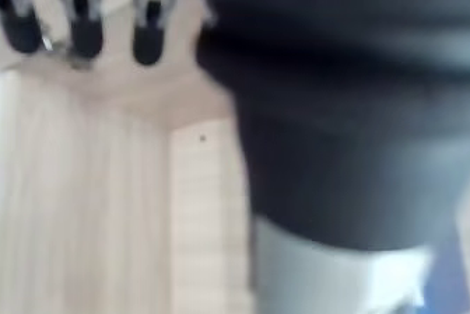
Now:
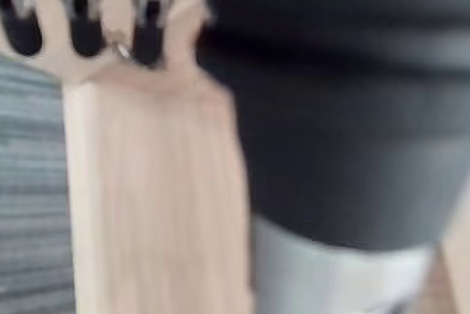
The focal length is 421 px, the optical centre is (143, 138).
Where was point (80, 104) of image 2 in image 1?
[0, 92]
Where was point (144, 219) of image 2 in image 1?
[48, 219]
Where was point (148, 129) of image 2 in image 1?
[69, 130]
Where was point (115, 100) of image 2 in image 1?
[38, 94]
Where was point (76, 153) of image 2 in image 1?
out of view
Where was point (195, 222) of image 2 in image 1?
[102, 230]
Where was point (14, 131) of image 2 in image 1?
out of view
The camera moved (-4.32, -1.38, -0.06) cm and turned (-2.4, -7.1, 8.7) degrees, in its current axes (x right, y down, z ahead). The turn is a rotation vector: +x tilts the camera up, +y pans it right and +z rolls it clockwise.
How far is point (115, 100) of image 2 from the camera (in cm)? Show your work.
Match in image 1: (38, 94)
Lens distortion: small
Without the rotation = (38, 94) rotated by (2.4, 7.1, -8.7) degrees = (85, 90)
Parallax in x = 85 - 115 = -30 px
Pixels from centre = 85 - 143 = -58 px
Depth = (focal length × move right - pixels from centre × move ahead) / parallax = (421 × (-4.32) - (-58) × (-0.06)) / (-30) = (-1818.72 - 3.48) / (-30) = -1822.2 / (-30) = 60.7 cm
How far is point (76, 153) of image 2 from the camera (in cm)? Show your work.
Match in image 1: out of view, so can't triangulate
Estimated depth ≈ 59.8 cm
